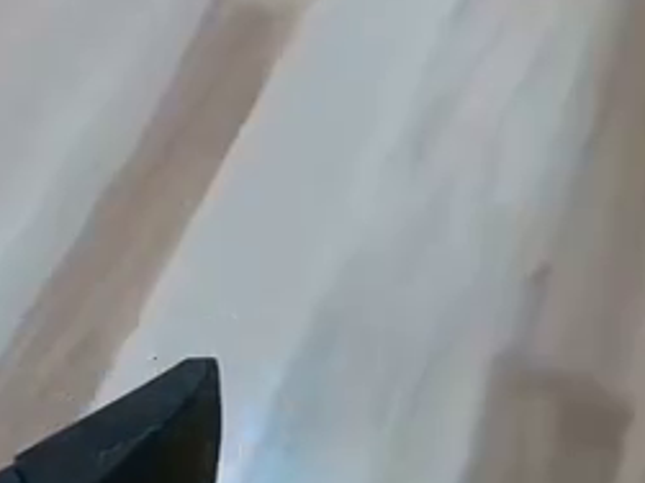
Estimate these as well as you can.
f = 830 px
Query: Farther one, the surface at (499, 80) or the surface at (458, 450)?
A: the surface at (458, 450) B: the surface at (499, 80)
Result: B
Query: Farther one, the surface at (348, 150) or the surface at (607, 399)?
A: the surface at (607, 399) B: the surface at (348, 150)
Result: B
Query: Estimate, in the real 3D scene, the distance from the surface at (499, 80) to the surface at (348, 150).
A: 11.7 centimetres B: 5.4 centimetres
Result: B
Query: What is the distance between the surface at (458, 450) and the surface at (255, 209), measured point to point?
A: 83.1 centimetres B: 18.7 centimetres C: 8.9 centimetres D: 39.4 centimetres
Result: C
Query: Checking: how far is the surface at (438, 366) from my camera right now?
A: 38.9 centimetres B: 12.6 centimetres C: 22.2 centimetres
Result: C
